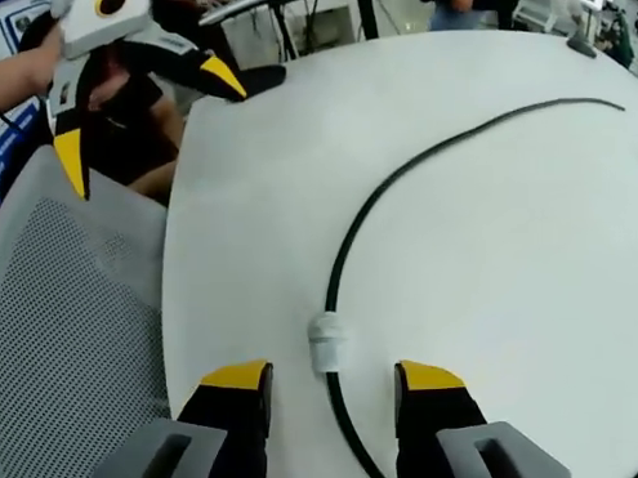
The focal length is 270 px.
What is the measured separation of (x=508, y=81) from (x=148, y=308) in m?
0.502

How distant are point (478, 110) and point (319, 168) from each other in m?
0.191

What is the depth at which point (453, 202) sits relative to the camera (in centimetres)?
18.3

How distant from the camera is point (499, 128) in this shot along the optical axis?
0.709 feet

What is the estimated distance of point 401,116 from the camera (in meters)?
0.252

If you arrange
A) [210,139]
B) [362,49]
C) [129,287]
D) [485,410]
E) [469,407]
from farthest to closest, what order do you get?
1. [362,49]
2. [210,139]
3. [129,287]
4. [485,410]
5. [469,407]

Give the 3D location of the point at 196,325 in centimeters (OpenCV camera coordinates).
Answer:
(-8.8, 6.3, 17.7)

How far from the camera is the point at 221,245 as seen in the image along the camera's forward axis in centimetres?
21.2

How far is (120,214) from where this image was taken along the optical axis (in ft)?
0.711

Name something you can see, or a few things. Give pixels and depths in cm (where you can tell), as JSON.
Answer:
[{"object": "gland", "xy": [324, 344], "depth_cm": 14.4}, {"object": "cable", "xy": [371, 200]}]

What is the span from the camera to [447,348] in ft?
0.435

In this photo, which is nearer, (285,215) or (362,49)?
(285,215)

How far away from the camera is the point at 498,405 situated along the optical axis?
105 millimetres

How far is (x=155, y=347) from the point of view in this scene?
0.191m

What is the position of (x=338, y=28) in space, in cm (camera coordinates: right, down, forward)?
(13.8, -154.6, 157.3)

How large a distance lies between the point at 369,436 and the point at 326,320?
0.238ft

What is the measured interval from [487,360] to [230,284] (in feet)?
0.581

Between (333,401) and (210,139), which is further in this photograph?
(210,139)
